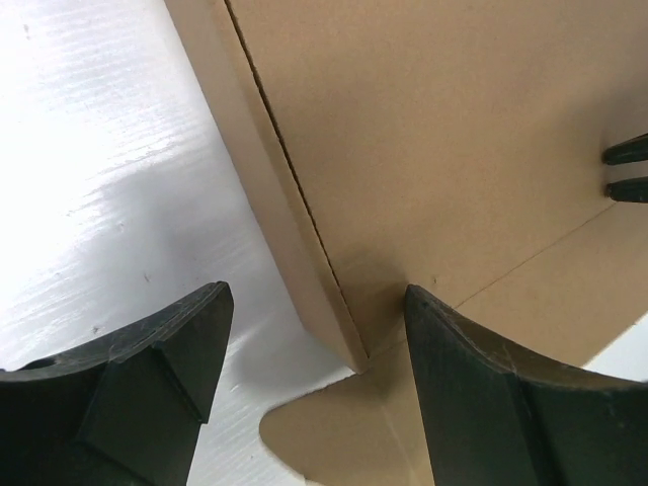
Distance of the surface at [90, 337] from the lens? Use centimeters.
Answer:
16.0cm
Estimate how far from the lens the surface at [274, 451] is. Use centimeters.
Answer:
20.0cm
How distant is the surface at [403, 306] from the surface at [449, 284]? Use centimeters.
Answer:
2.2cm
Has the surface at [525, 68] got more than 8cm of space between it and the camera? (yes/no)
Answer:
yes
